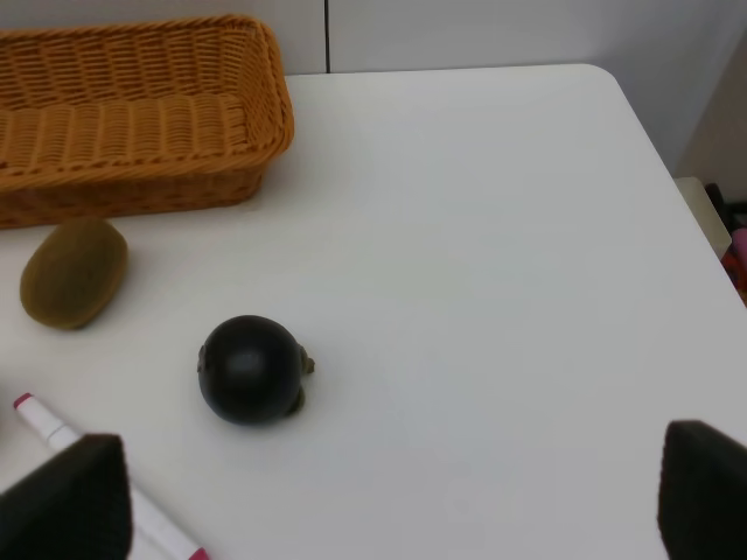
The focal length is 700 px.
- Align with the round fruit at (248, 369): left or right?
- Left
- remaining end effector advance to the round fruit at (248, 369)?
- 24.0 centimeters
